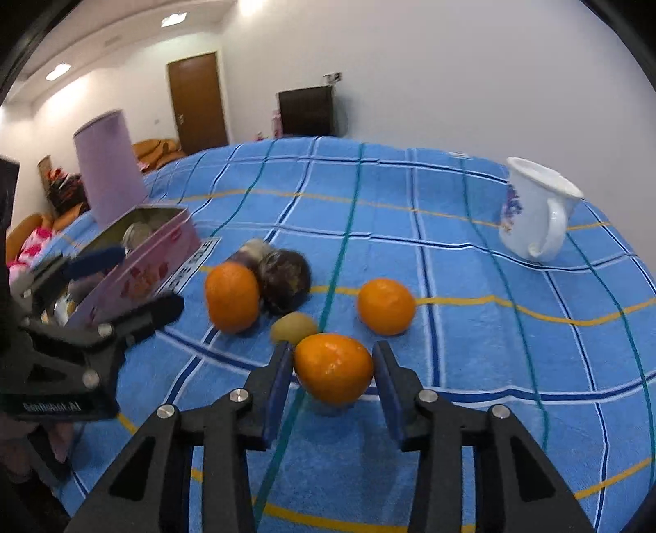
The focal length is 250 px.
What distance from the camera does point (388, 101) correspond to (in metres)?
1.184

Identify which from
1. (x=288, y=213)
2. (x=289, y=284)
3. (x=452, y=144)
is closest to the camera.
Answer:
(x=289, y=284)

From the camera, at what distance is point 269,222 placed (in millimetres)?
275

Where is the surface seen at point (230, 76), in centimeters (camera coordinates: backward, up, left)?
(-263.8, 312.1, 153.1)

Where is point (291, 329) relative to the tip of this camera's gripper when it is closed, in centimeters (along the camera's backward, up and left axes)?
(-1.6, 0.9, 2.4)

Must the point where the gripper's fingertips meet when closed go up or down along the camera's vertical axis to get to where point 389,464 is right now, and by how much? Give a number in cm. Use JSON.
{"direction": "down", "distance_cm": 5.4}

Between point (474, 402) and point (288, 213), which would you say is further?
point (288, 213)

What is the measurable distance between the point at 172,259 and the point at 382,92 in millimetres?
1539

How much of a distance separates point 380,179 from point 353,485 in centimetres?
33.4

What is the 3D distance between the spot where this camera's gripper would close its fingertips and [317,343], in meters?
0.021

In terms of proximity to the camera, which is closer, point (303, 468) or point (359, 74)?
point (303, 468)

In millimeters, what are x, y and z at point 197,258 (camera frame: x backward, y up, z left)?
(-240, 25, 142)

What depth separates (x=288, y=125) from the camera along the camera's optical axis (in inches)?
74.69

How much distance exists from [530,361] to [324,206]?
0.270 meters

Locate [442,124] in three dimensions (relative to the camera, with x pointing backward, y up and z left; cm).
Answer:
(-101.6, 80.8, -57.1)

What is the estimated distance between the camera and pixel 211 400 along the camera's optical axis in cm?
12.7

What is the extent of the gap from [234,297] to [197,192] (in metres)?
0.319

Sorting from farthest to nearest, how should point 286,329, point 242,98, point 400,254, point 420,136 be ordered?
point 242,98 > point 420,136 > point 400,254 > point 286,329

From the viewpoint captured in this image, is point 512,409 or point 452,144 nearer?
point 512,409

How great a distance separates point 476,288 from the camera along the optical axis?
0.178 metres

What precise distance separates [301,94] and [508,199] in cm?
194.8

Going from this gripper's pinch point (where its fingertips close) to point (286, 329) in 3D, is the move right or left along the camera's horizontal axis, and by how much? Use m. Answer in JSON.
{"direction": "left", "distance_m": 0.027}

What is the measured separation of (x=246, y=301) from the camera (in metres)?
0.148

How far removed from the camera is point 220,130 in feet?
11.167

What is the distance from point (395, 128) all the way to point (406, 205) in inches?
50.83

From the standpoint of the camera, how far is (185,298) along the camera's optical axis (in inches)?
7.66

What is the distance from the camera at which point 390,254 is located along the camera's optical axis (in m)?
0.226
